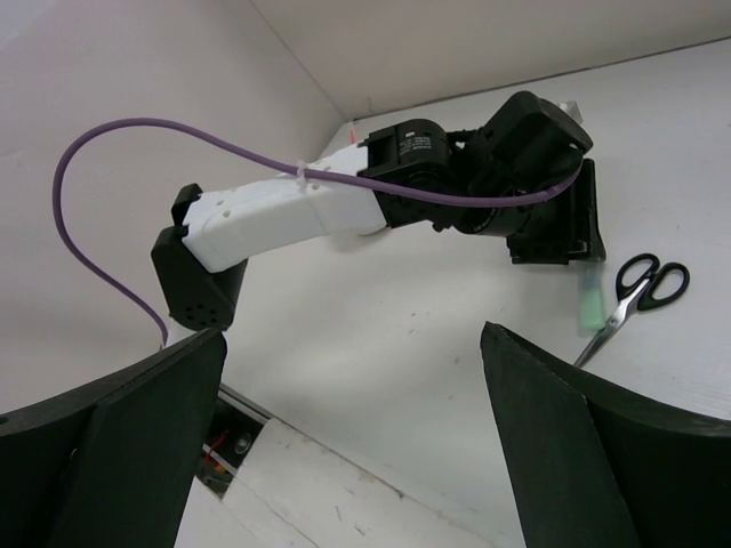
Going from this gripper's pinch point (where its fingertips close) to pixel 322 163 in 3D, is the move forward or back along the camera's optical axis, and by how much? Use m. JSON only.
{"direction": "forward", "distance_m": 0.232}

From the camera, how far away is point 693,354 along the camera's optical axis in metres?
0.398

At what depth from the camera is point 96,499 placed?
0.080 meters

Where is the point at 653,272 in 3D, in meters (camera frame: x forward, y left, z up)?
(0.457, -0.293, 0.005)

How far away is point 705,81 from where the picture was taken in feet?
1.890

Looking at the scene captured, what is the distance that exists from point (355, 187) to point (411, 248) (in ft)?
1.188

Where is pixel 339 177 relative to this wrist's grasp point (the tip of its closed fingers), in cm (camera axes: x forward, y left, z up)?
(20.3, 1.6, 9.7)

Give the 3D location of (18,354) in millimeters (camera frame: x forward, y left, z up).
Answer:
(770, 603, -134)

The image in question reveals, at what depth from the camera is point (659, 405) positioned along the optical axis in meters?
0.081

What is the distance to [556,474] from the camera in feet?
0.297

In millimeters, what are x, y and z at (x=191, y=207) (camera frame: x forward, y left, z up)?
(415, 163, 65)

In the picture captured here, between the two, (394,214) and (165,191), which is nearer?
(394,214)

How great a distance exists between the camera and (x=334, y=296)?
752mm

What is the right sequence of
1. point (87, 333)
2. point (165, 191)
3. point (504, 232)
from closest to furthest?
point (504, 232), point (87, 333), point (165, 191)

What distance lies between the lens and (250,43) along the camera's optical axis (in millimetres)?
1015

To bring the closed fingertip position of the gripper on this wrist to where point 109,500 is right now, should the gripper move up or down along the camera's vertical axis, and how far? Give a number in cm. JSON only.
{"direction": "down", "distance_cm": 2.2}

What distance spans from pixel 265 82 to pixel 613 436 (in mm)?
1125

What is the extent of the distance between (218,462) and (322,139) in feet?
2.694

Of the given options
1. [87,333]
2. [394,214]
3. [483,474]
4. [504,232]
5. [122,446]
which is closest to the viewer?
[122,446]

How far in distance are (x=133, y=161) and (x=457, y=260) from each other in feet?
2.157

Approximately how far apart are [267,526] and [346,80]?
3.104 ft

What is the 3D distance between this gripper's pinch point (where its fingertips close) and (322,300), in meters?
0.618

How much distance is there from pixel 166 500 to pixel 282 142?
1.070 meters

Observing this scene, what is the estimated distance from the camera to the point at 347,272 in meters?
0.768

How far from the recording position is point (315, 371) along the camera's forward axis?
26.32 inches

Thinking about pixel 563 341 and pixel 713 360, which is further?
pixel 563 341

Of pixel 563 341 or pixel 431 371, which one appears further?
pixel 431 371
